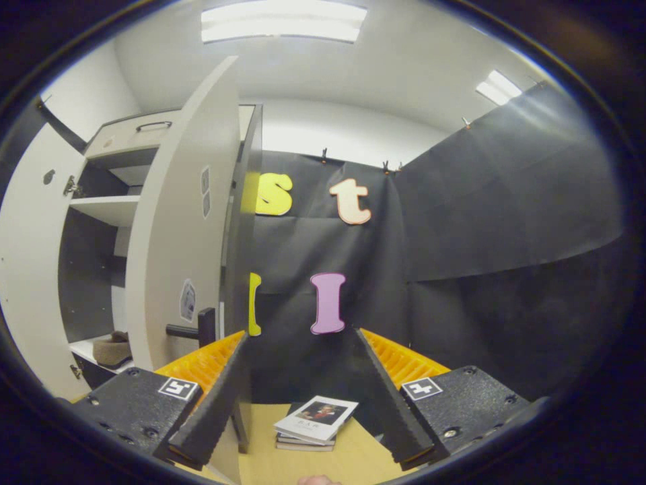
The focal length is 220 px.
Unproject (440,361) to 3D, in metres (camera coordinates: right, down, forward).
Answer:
(0.521, 0.563, 0.689)

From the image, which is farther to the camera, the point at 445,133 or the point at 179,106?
the point at 445,133

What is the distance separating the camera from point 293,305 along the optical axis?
32.30 inches

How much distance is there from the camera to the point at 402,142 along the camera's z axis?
181.2cm

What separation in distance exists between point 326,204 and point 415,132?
73.09 inches

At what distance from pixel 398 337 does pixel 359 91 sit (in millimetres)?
2376

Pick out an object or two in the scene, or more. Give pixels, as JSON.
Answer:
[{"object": "wooden table", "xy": [354, 457]}]

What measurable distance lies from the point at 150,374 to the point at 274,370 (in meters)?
0.879

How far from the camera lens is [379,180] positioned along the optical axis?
1097 millimetres

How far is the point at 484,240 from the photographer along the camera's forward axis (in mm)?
641

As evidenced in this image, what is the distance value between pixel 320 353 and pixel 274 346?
200 millimetres

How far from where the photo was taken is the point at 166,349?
102 mm

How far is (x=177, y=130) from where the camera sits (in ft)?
0.374

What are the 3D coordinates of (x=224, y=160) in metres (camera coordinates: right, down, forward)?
(-0.143, -0.140, 0.275)

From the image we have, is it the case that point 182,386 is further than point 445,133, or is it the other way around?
point 445,133

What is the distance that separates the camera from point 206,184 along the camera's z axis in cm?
20.8

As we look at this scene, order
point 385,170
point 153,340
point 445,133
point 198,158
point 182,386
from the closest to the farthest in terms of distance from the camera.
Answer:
point 182,386 < point 153,340 < point 198,158 < point 385,170 < point 445,133

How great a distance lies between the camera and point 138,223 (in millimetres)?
94
